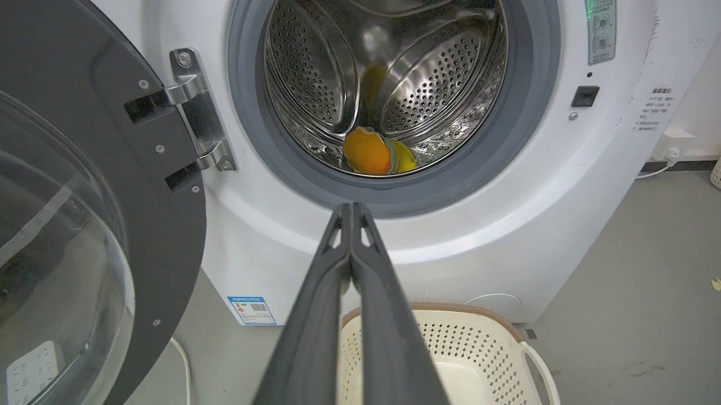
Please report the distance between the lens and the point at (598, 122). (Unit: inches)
11.6 inches from the camera.
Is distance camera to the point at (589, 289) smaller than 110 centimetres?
Yes.
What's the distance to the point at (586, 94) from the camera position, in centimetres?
Around 27.7 centimetres.
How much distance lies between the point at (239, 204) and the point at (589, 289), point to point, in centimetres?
76.7 centimetres or so.
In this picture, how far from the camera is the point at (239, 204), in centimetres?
38.0 centimetres from the camera.
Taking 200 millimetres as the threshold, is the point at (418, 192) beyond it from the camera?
Yes.
